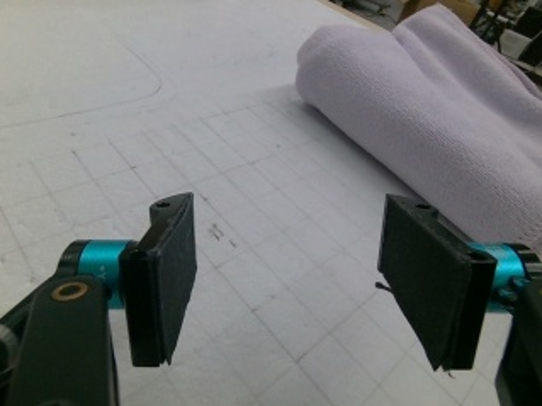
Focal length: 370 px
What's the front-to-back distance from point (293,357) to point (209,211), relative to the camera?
0.042 meters.
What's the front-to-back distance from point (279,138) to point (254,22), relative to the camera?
0.160 meters.
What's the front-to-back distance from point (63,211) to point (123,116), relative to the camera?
0.060 meters.
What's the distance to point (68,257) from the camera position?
0.075 meters.
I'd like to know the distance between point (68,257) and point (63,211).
0.088 meters.
